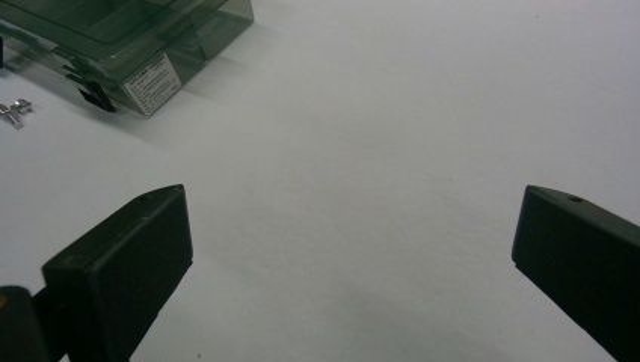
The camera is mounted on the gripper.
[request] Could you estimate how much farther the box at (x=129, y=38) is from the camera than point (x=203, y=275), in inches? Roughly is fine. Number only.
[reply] 1
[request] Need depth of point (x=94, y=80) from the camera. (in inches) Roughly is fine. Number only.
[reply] 8
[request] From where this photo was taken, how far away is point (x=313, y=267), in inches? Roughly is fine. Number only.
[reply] 6
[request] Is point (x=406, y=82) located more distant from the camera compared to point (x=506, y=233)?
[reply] yes
